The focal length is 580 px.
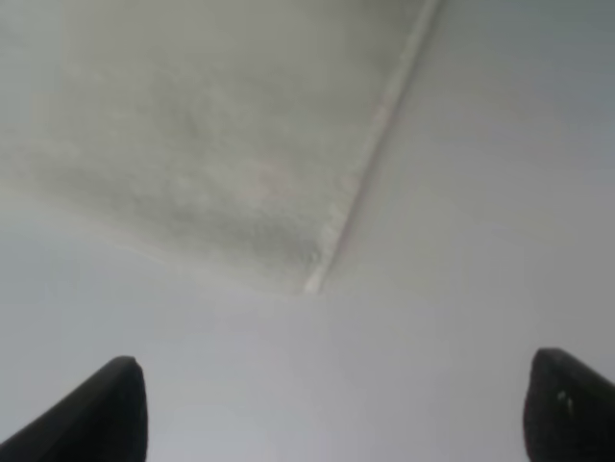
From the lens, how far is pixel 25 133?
0.672 feet

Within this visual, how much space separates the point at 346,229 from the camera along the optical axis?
0.20 m

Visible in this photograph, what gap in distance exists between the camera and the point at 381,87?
0.20 meters

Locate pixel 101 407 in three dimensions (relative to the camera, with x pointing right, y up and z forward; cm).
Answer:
(-3.6, -2.9, 10.0)

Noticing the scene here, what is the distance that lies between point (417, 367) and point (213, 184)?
0.10 m

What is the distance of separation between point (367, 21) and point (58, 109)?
0.360 feet

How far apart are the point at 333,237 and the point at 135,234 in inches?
2.82

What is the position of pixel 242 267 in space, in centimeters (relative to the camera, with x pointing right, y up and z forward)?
(-2.5, -1.2, 20.9)

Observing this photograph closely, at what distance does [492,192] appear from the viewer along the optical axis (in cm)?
19.9

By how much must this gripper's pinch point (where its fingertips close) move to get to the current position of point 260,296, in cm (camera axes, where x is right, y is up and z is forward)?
(-2.2, 0.8, 8.7)

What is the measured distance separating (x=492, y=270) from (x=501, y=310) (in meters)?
0.01

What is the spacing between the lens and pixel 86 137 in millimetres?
205

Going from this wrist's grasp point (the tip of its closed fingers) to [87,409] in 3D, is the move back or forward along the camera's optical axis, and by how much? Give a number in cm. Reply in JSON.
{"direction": "back", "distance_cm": 2.6}

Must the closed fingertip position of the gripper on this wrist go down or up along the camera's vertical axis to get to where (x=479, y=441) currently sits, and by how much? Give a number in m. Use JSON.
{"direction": "down", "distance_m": 0.045}

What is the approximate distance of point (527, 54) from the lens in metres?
0.19

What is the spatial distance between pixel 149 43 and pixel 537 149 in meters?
0.14

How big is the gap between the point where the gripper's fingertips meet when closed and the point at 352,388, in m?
0.09

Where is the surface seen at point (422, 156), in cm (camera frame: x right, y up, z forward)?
(3.8, 2.7, 20.2)

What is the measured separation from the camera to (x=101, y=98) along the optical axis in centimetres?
20.2

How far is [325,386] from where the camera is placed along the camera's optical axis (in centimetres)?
21.5

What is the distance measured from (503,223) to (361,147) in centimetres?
5.5

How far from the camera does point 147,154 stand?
206mm
